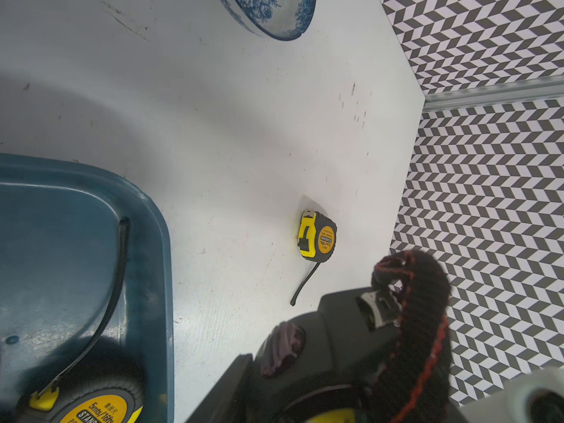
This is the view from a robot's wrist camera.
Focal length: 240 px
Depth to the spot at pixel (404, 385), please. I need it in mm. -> around 58mm
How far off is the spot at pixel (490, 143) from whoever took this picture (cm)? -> around 55.4cm
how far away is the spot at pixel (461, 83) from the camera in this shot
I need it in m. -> around 0.587m
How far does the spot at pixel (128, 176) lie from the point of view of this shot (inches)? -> around 9.3in
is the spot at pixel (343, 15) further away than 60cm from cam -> no
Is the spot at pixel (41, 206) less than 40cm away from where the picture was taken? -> yes
